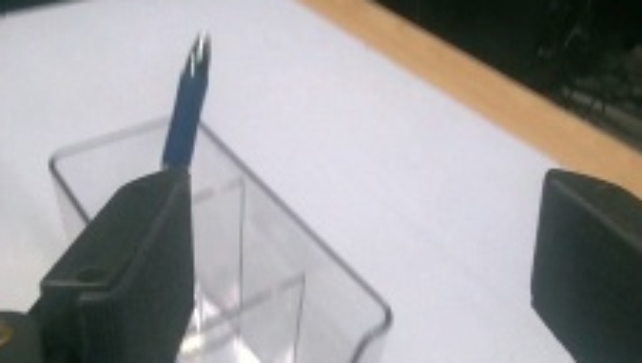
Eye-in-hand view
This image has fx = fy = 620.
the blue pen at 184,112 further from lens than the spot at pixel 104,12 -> Nope
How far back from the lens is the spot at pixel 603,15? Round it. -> 186 cm
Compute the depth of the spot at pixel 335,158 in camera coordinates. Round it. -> 41 cm
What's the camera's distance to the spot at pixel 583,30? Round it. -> 181 cm
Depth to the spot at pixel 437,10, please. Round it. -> 165 cm
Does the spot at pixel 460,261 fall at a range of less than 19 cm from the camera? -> Nope
